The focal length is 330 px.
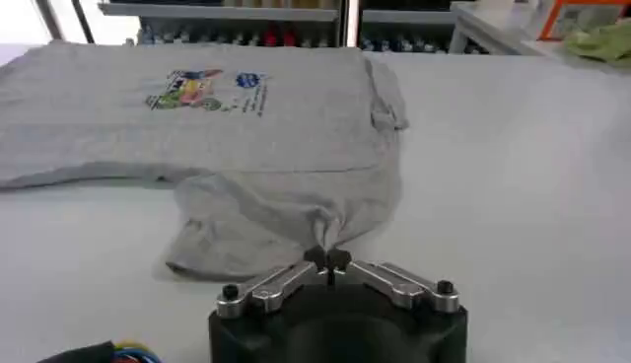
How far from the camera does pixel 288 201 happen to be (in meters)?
0.269

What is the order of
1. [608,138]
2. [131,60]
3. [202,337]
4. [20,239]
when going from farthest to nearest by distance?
1. [131,60]
2. [608,138]
3. [20,239]
4. [202,337]

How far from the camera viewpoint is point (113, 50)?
0.553 metres

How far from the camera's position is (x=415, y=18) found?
1207mm

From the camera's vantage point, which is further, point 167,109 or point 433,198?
point 167,109

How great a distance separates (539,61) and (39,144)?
2.498 feet

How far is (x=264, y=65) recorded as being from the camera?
52.2 cm

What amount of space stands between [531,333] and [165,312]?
0.715 feet

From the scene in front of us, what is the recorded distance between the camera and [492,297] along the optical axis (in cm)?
20.9

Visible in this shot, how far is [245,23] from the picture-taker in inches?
56.71

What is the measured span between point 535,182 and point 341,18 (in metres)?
1.037

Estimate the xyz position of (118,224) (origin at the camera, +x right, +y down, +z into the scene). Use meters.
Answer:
(-0.153, 0.028, 0.247)

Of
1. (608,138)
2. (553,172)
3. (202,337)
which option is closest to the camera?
(202,337)

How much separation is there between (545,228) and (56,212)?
39.0cm

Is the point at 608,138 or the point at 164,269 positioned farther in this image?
the point at 608,138

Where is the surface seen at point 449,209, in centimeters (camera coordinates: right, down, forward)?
(10.9, 1.9, 27.3)

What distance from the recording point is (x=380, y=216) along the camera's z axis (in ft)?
0.862

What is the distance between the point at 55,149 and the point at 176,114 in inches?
4.84

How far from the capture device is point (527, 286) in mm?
216

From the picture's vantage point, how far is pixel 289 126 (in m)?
0.370

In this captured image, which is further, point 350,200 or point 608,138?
point 608,138

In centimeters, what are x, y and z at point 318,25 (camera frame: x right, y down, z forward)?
(-0.3, -71.4, 143.2)

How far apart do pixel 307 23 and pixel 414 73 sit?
106.2 centimetres
